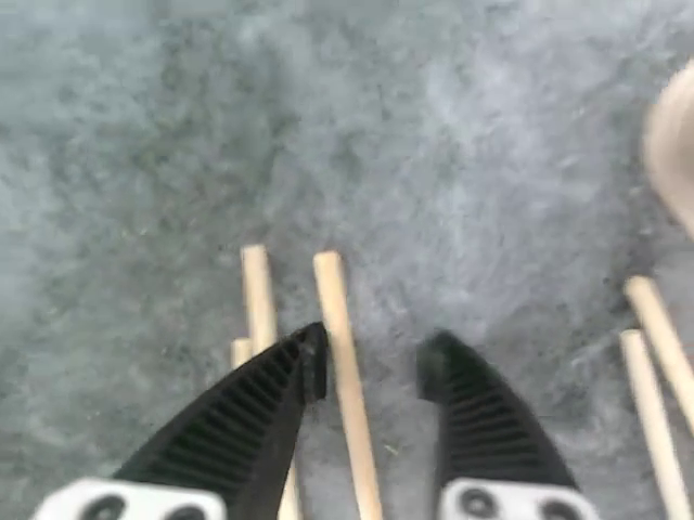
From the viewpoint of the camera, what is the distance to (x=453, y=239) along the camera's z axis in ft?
0.376

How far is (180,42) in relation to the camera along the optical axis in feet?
0.341

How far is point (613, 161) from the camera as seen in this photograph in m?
0.113

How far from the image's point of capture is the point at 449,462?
84 mm

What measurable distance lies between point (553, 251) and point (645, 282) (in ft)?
0.077

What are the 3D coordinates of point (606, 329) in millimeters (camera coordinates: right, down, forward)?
(61, 17, 121)

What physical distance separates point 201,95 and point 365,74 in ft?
0.118

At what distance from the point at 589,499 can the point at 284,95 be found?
128mm

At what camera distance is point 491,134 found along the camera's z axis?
0.111 metres

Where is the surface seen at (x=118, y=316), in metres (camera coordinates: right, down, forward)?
(-0.056, 0.013, 0.115)

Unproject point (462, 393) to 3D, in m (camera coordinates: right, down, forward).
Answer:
(0.021, 0.027, 0.100)

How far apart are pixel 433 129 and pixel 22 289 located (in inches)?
3.97

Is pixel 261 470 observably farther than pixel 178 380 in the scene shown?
No

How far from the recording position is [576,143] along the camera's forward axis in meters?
0.112

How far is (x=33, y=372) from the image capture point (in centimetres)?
11.7

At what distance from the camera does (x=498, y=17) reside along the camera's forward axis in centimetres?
10.7

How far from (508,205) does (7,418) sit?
13.1 cm

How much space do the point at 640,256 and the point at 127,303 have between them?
12.2 centimetres

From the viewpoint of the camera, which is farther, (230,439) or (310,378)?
(310,378)

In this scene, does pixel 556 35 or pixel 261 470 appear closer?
pixel 261 470

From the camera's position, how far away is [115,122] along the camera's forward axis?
106 millimetres
